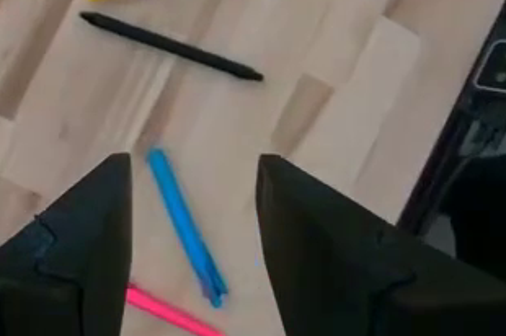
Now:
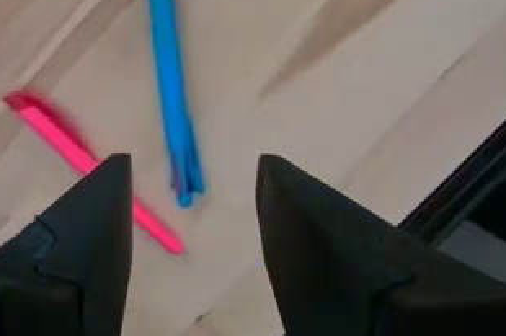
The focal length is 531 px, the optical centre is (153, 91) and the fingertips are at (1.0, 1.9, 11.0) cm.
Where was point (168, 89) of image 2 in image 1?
[183, 227]
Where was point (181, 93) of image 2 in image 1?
[192, 226]
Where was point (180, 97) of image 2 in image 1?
[191, 228]
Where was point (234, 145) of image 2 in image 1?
[239, 251]
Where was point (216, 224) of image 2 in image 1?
[243, 317]
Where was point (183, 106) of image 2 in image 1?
[196, 234]
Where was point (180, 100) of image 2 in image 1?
[192, 230]
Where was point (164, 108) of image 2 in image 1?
[183, 241]
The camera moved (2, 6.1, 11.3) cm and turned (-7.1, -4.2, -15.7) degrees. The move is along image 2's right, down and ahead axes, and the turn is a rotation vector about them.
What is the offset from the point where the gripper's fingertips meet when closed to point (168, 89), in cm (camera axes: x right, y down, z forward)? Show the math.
Same point in image 1: (183, 227)
Lens distortion: small
Without the rotation = (183, 227) rotated by (7.1, 4.2, 15.7) degrees = (192, 168)
Parallax in y = 168 - 89 = 79 px
Pixels from centre = 168 - 91 = 77 px
Depth = (focal length · move down - pixels from centre · move ahead) / parallax = (531 · 6.1 - 77 · 11.3) / 79 = (3239.1 - 870.1) / 79 = 2369 / 79 = 30.0 cm
Right of the camera = (x - centre x) · depth / focal length = (168 - 153) · 30.0 / 531 = 0.8 cm
Down from the camera = (y - centre y) · depth / focal length = (89 - 91) · 30.0 / 531 = -0.1 cm
Offset = (right, down, depth) - fingertips = (0.8, -0.1, 30.0) - (1.0, 1.9, 11.0) = (-0.2, -2.0, 19.0) cm
Is that point where the fingertips would close? no
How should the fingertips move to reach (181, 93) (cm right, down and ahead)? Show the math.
Same point in image 1: (192, 226)
Lens distortion: small
Without the rotation = (192, 226) rotated by (7.1, 4.2, 15.7) degrees = (201, 170)
Parallax in y = 170 - 93 = 77 px
Pixels from centre = 170 - 91 = 79 px
Depth = (focal length · move down - pixels from centre · move ahead) / parallax = (531 · 6.1 - 79 · 11.3) / 77 = (3239.1 - 892.7) / 77 = 2346.4 / 77 = 30.5 cm
Right of the camera = (x - centre x) · depth / focal length = (181 - 153) · 30.5 / 531 = 1.6 cm
Down from the camera = (y - centre y) · depth / focal length = (93 - 91) · 30.5 / 531 = 0.1 cm
Offset = (right, down, depth) - fingertips = (1.6, 0.1, 30.5) - (1.0, 1.9, 11.0) = (0.6, -1.8, 19.5) cm
Is that point where the fingertips would close? no
